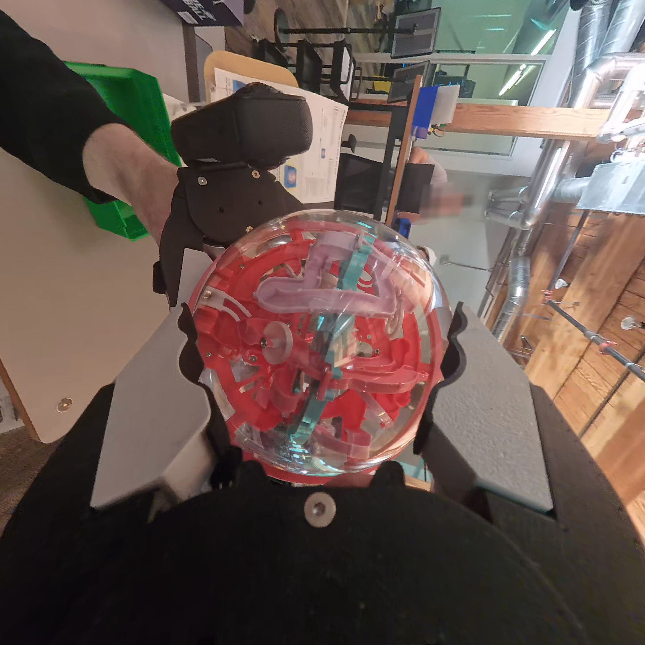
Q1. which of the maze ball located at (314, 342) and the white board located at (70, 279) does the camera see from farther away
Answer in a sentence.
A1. Of the maze ball located at (314, 342) and the white board located at (70, 279), the one with the larger depth is the white board.

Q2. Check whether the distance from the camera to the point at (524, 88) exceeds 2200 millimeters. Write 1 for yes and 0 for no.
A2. 1

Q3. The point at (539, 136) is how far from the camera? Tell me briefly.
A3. The camera depth at the point at (539, 136) is 2351 millimeters.

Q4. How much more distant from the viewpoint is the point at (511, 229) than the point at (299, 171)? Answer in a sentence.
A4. How much farther the point at (511, 229) is than the point at (299, 171) from the camera: 3145 millimeters.

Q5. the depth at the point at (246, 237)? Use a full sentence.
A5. The distance from the camera to the point at (246, 237) comes out to 145 millimeters.

